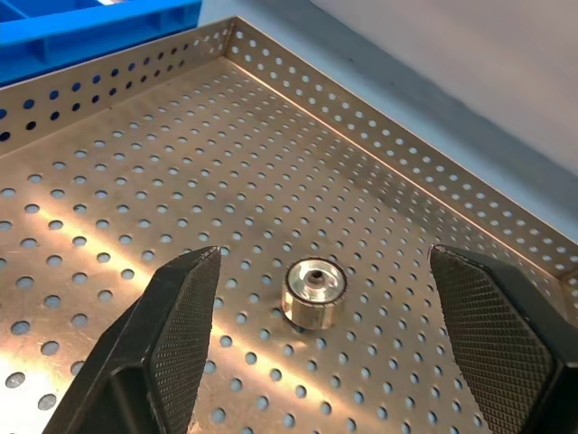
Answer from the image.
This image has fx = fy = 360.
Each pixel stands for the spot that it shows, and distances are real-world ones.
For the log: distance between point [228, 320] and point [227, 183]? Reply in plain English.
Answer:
In the real scene, point [228, 320] and point [227, 183] are separated by 107 millimeters, point to point.
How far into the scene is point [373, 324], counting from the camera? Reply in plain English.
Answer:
The camera sees point [373, 324] at a depth of 234 millimeters.
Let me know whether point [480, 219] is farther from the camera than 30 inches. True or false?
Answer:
false
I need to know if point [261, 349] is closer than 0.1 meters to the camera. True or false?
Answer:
false
